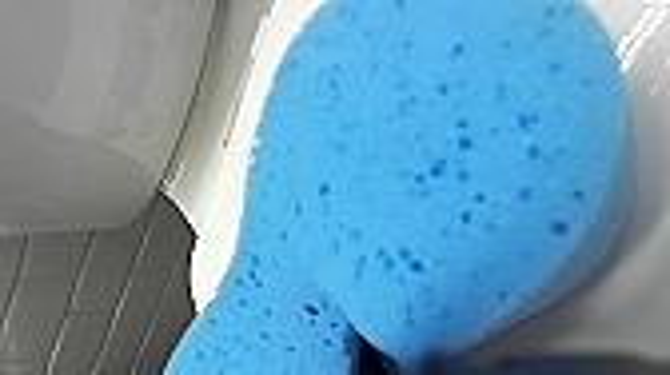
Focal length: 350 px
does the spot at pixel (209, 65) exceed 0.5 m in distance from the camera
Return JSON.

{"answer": false}

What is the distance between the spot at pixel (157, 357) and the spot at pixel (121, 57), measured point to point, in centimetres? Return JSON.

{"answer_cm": 69.2}

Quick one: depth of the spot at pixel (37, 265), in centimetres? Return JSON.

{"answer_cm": 49.8}

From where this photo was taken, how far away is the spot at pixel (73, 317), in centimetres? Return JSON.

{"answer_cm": 57.6}

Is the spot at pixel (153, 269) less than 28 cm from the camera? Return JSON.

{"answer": false}

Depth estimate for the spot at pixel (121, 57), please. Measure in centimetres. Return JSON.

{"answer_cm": 28.5}

